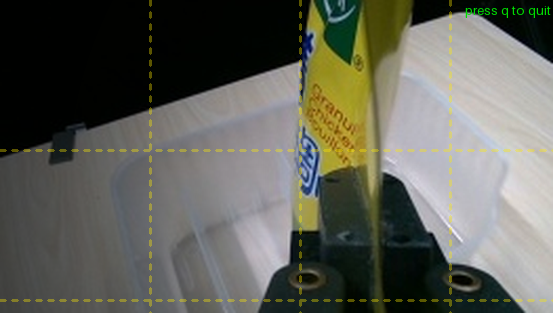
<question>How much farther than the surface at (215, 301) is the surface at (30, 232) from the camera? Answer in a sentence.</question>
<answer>Relative to the camera, the surface at (30, 232) is deeper than the surface at (215, 301) by 6.6 centimeters.</answer>
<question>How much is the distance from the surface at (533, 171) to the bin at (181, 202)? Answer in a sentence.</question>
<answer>The segment joining the surface at (533, 171) and the bin at (181, 202) has a length of 30.0 centimeters.</answer>
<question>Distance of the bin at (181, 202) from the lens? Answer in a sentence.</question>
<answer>The distance between the lens and the bin at (181, 202) is 35.4 centimeters.</answer>
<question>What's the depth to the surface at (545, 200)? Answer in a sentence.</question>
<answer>Seen from the camera, the surface at (545, 200) lies at a depth of 36.3 centimeters.</answer>
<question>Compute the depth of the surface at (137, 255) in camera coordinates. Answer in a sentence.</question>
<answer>Relative to the camera, the surface at (137, 255) sits at a depth of 28.1 centimeters.</answer>
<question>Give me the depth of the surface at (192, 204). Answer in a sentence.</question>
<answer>Relative to the camera, the surface at (192, 204) sits at a depth of 35.9 centimeters.</answer>
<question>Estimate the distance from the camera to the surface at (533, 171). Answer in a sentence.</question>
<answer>The surface at (533, 171) appears at a camera distance of 38.6 centimeters.</answer>
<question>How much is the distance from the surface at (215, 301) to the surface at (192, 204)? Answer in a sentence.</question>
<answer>distance from the surface at (215, 301) to the surface at (192, 204) is roughly 7.5 centimeters</answer>
